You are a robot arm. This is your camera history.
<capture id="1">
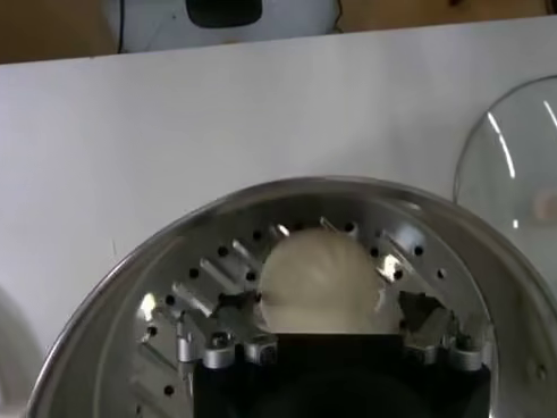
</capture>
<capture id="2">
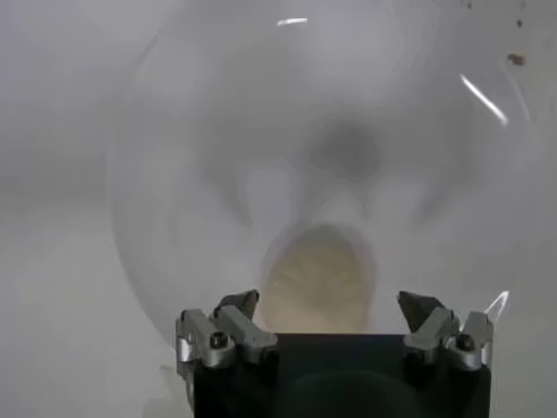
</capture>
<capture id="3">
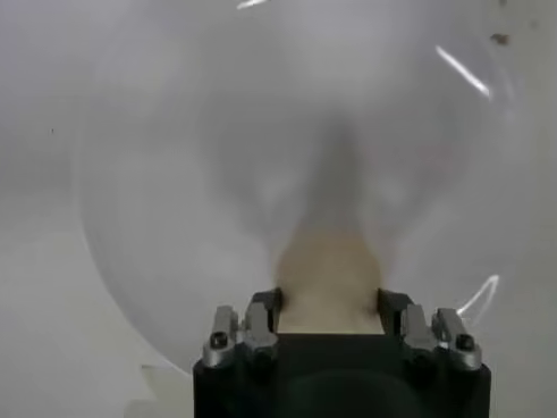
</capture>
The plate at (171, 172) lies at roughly twenty-seven centimetres from the camera.
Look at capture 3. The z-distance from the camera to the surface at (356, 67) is twenty-seven centimetres.
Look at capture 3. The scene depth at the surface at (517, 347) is twenty-eight centimetres.
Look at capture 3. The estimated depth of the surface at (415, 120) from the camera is twenty-seven centimetres.
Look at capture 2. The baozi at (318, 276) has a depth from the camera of twenty-eight centimetres.
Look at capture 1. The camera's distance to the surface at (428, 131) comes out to forty-one centimetres.
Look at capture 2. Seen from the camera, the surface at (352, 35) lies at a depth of twenty-seven centimetres.
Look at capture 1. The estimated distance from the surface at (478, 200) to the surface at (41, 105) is forty-seven centimetres.
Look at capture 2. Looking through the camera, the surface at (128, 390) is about twenty-nine centimetres away.
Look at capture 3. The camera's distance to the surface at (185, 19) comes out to twenty-six centimetres.
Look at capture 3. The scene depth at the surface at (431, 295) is twenty-eight centimetres.
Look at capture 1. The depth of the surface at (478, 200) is forty-one centimetres.
